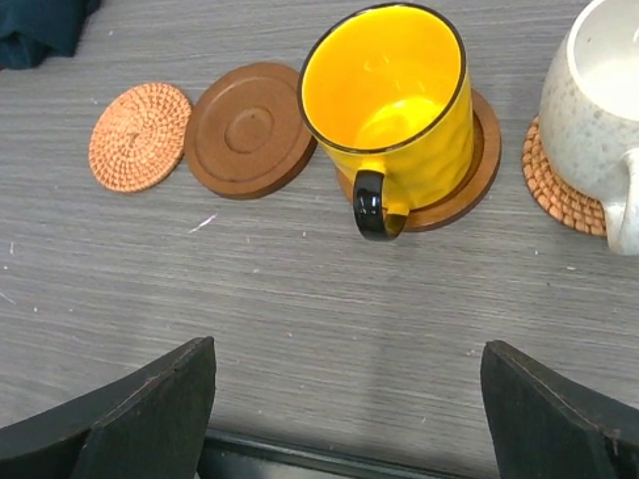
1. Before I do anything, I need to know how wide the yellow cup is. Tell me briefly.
7.7 cm or so.
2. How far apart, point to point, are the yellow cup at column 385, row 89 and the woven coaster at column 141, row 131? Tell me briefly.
Looks like 21.5 cm.
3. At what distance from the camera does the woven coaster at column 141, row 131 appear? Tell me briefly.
Depth: 41.7 cm.
